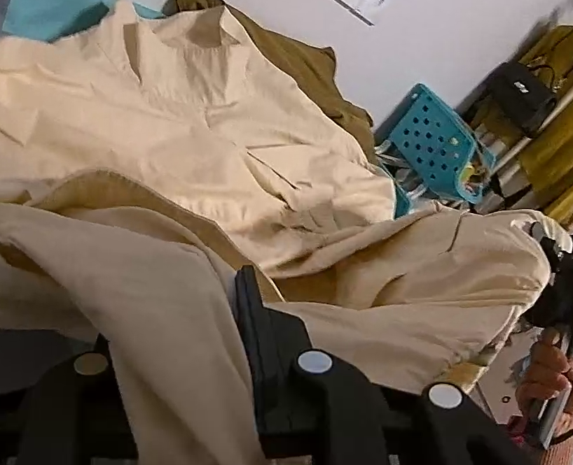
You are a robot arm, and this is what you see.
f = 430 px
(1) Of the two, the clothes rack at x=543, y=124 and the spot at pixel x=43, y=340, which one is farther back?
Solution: The clothes rack at x=543, y=124
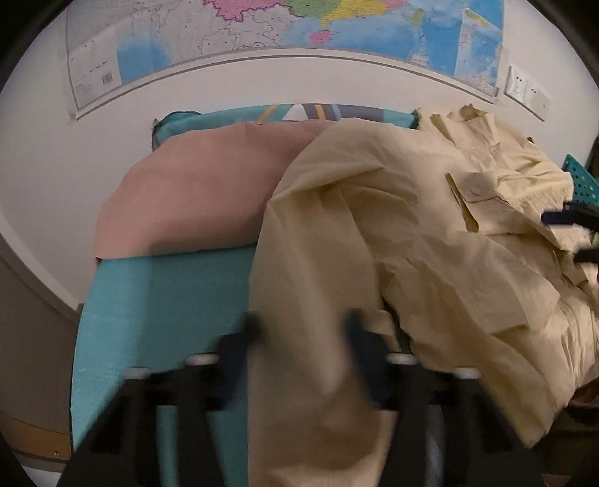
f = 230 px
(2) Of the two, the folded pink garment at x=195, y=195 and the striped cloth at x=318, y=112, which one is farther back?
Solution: The striped cloth
